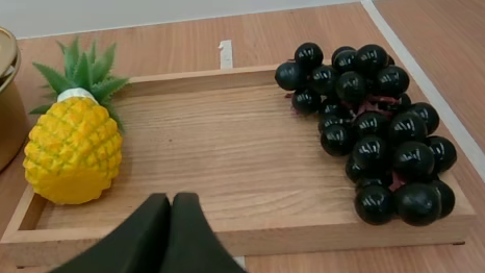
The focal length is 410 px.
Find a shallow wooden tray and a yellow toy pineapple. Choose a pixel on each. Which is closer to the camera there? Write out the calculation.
Shallow wooden tray: pixel (219, 135), depth ≈ 30.1 cm
Yellow toy pineapple: pixel (73, 148), depth ≈ 23.0 cm
Compare the depths: 23.0 < 30.1
Closer to the camera: yellow toy pineapple
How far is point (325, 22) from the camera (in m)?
0.44
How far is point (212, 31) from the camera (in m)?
0.45
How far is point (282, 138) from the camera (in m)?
0.29
